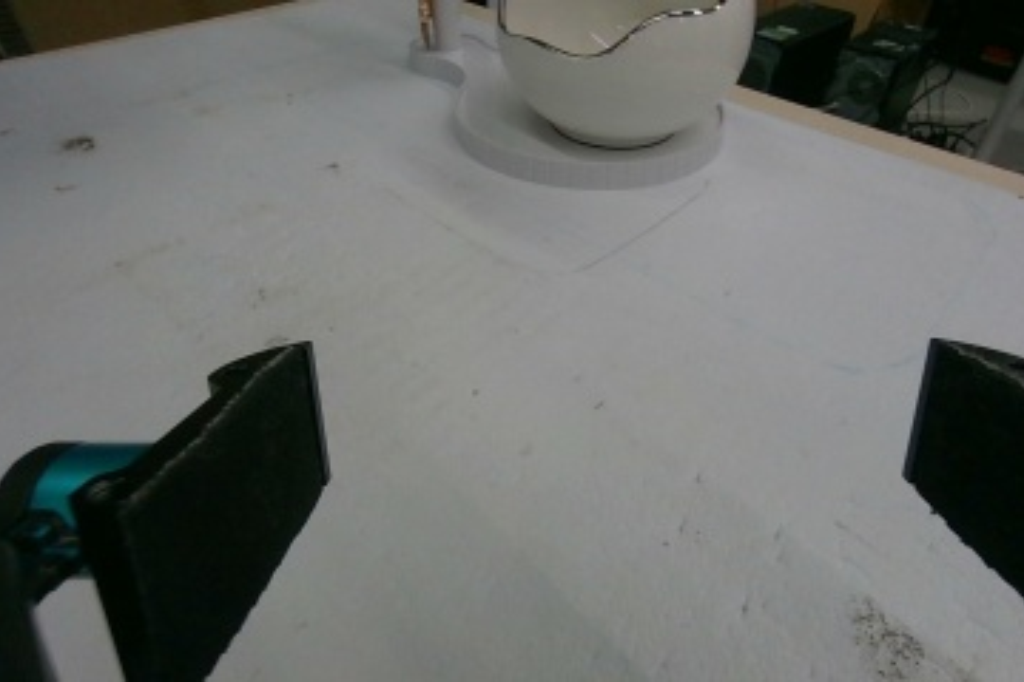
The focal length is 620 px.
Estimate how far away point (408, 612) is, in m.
0.164
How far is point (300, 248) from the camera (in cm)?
28.7
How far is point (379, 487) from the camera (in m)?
0.193
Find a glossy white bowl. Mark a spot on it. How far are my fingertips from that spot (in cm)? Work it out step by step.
Where the fingertips would meet: pixel (597, 376), depth ≈ 11.2 cm
Glossy white bowl: pixel (621, 63), depth ≈ 28.3 cm
Forward = object depth - fingertip depth = 28.3 - 11.2 = 17.1 cm
Right of the fingertips ≈ 2.5 cm
Down from the fingertips ≈ -13.3 cm
Total distance = √(forward² + right² + down²) = √(17.1² + 2.5² + (-13.3)²) = 21.8 cm
